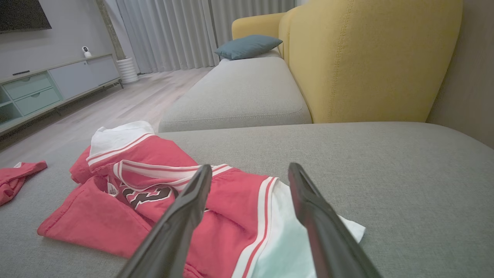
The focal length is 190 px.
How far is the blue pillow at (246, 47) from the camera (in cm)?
169.7
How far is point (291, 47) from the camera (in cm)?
125.0
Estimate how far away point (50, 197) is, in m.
0.324
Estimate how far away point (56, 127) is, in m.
1.757
